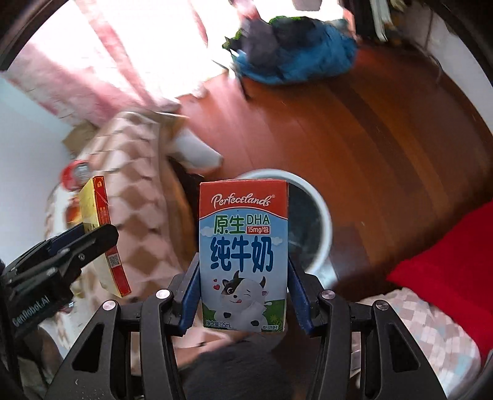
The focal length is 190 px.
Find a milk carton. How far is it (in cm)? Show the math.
Pixel: (243, 215)
Edge pixels: (200, 255), (287, 255)
Apparent size = 287 - 200 = 87 px
Actual size ≈ 5.0 cm
Distance = focal length × actual size / apparent size = 190 × 5.0 / 87 = 10.9 cm
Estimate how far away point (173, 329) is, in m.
0.065
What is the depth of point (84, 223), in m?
0.136
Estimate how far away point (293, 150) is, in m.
0.682
